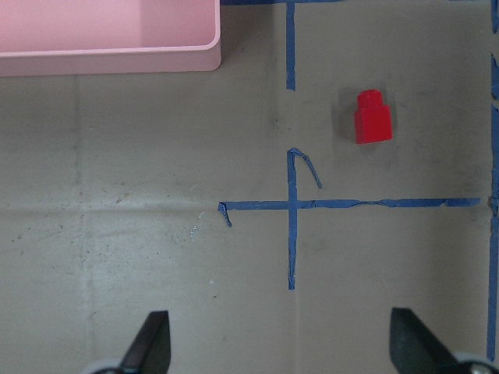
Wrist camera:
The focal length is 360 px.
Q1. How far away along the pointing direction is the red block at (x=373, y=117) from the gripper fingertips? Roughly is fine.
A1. around 247 millimetres

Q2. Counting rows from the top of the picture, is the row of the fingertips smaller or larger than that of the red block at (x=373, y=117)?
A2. larger

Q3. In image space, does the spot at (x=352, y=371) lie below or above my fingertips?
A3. below

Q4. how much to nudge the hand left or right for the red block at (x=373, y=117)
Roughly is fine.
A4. 120 millimetres to the right

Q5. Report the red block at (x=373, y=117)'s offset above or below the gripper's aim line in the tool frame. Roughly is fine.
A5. 107 millimetres up

